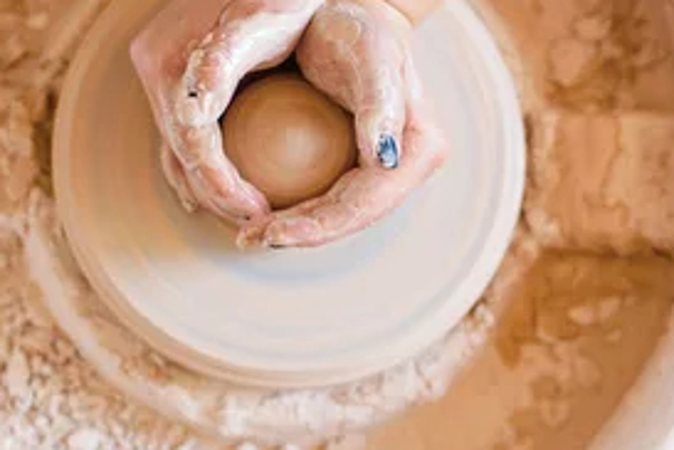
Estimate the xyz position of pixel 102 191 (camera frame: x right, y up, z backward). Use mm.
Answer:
(-174, 25, -937)

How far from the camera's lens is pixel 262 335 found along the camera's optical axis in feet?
3.05

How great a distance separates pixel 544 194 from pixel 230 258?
25 centimetres

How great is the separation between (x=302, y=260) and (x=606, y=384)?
0.84ft

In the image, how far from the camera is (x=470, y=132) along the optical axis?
3.16 ft

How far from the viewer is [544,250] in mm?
997

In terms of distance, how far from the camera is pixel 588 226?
970 mm

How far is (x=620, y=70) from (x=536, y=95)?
0.07m

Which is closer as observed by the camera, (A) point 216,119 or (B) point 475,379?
(A) point 216,119

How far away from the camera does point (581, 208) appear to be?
3.18 feet

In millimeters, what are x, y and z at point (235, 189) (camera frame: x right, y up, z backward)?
(-64, 23, -794)

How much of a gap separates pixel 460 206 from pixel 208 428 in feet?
0.84

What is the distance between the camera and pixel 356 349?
93 cm

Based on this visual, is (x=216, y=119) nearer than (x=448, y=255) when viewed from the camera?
Yes

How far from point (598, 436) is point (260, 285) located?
28cm

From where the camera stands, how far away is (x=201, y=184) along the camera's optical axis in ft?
2.64

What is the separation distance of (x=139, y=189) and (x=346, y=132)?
193 millimetres

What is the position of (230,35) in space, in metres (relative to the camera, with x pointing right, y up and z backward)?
(-0.06, 0.11, -0.76)

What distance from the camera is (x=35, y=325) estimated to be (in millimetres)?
964

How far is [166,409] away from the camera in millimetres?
958

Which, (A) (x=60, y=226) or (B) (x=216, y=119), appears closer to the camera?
(B) (x=216, y=119)
